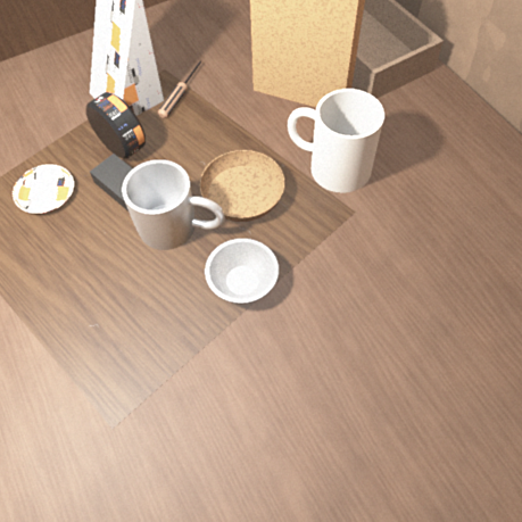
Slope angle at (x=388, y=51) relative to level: 0 deg
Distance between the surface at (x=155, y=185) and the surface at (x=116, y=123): 93 millimetres
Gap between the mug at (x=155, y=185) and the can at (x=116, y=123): 66 millimetres
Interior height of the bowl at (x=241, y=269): 25 millimetres
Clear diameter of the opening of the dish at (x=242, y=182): 104 millimetres
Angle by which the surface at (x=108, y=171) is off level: 0 deg
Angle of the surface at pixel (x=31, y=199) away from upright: 89 deg
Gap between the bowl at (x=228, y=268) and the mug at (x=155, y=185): 22 millimetres
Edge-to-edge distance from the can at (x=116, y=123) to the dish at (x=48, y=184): 63 millimetres
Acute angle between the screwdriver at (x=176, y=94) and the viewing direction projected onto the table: 26 deg
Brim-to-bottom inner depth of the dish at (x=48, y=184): 9 millimetres
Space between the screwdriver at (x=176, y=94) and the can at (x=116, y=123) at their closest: 53 millimetres
